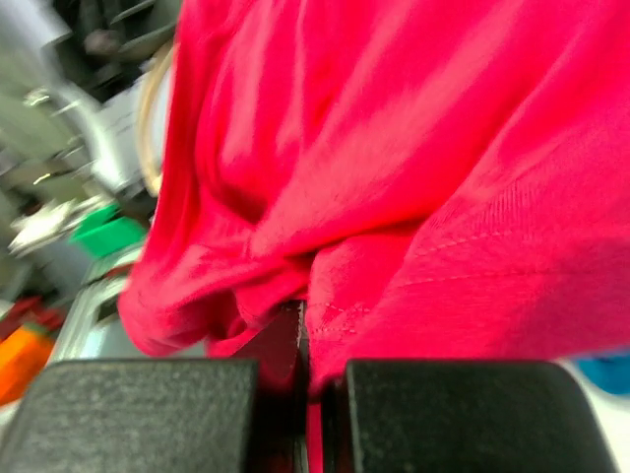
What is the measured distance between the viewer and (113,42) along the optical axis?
1.099 feet

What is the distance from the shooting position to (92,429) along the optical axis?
38 millimetres

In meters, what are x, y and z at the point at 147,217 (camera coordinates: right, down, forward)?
(-0.271, -0.037, 0.605)

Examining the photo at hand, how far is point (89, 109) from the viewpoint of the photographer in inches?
17.19

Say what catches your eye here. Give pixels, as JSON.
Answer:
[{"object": "red t-shirt", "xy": [443, 148]}]

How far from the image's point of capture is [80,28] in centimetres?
34.6

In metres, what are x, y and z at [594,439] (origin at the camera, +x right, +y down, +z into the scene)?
(0.024, 0.017, 0.033)

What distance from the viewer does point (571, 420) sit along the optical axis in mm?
35

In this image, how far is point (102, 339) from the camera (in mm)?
764

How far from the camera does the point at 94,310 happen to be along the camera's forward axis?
2.796 ft

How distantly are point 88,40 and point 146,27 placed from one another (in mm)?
83

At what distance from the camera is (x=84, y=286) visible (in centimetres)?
95.1

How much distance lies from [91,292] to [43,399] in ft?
3.381

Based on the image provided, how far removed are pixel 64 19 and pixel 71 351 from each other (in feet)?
2.153

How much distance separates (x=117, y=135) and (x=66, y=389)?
0.535 metres
